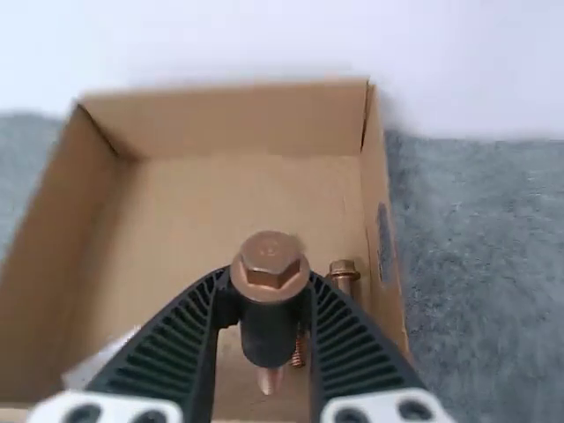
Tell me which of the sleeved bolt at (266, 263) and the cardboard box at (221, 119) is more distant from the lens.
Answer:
Farther: the cardboard box
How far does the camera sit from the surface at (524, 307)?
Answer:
Roughly 23.5 cm from the viewpoint.
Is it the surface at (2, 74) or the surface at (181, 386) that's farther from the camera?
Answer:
the surface at (2, 74)
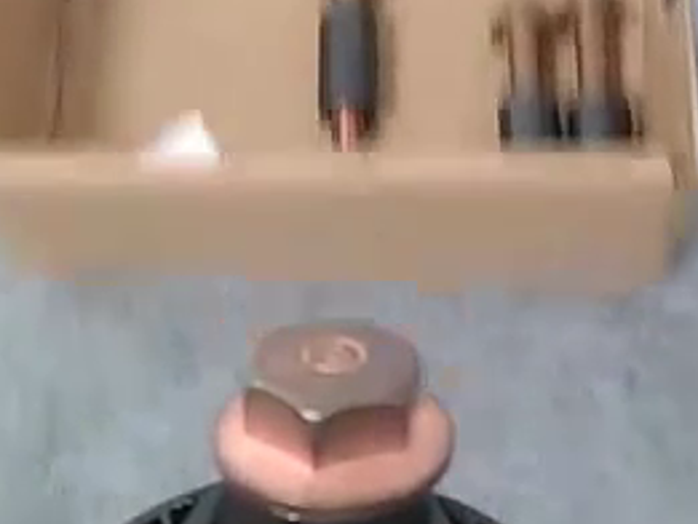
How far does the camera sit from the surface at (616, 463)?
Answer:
Roughly 32.1 cm from the viewpoint.
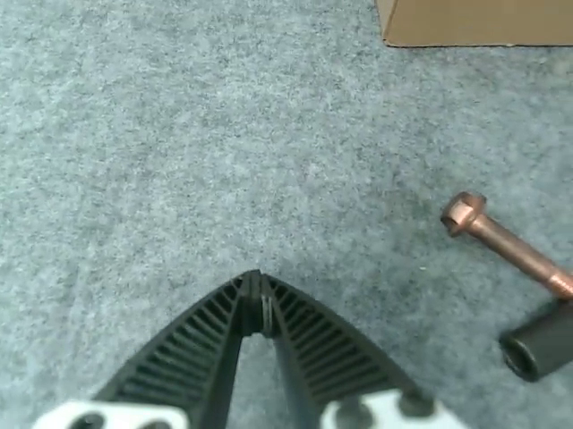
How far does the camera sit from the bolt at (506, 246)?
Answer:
Roughly 16.0 cm from the viewpoint.
